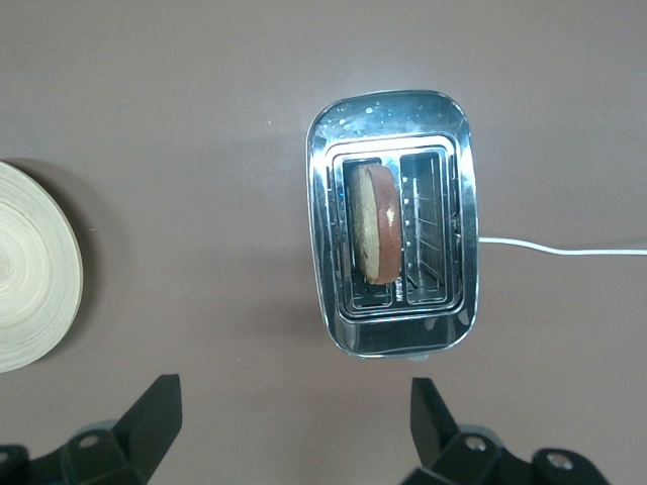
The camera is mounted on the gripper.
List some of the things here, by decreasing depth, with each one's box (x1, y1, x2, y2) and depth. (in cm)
1. round white plate: [0, 162, 83, 372]; 55.1 cm
2. silver toaster: [307, 91, 478, 358]; 34.8 cm
3. bread slice: [350, 164, 401, 285]; 31.2 cm

